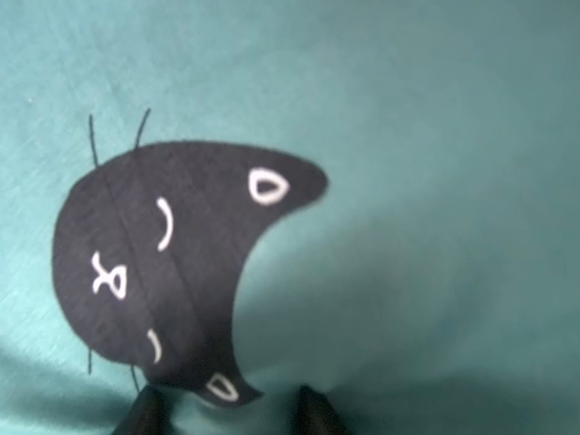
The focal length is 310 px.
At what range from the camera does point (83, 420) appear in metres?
0.085

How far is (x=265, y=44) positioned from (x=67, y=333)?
9.0cm

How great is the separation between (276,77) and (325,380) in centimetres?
7.5

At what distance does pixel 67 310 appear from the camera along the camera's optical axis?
0.260 feet

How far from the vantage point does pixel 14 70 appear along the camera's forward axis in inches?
2.88

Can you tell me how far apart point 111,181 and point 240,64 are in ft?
0.136

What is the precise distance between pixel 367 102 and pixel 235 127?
29 mm

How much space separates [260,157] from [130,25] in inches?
1.70

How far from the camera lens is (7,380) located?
81 millimetres

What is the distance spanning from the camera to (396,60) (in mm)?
73

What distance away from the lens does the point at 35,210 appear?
74 millimetres

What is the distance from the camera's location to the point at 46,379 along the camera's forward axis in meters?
0.082

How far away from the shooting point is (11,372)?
81 millimetres

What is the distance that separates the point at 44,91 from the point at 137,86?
2.8 cm

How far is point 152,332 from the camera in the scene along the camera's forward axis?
0.263ft

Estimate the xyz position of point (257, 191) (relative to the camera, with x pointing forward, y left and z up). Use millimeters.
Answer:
(73, 8, 6)

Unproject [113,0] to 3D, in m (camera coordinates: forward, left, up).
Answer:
(0.070, 0.043, 0.049)

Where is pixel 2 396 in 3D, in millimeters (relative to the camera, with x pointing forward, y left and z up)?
(81, 89, -52)
